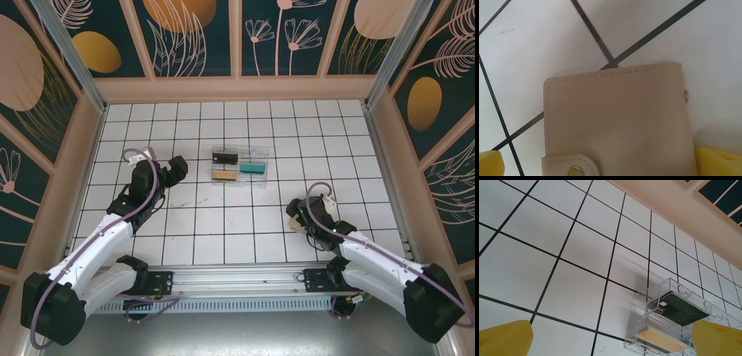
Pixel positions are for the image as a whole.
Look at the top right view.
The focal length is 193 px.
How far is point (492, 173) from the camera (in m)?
0.085
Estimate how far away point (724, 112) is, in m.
0.088
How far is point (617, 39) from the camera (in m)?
0.114
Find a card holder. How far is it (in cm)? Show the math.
Location: (622, 125)
Edges: (544, 144), (691, 132)
Span in the image = √((691 - 544)² + (144 - 132)²) = 147 px
Real span ≈ 7.2 cm
Distance = focal length · real span / span in the image = 193 · 7.2 / 147 = 9.5 cm
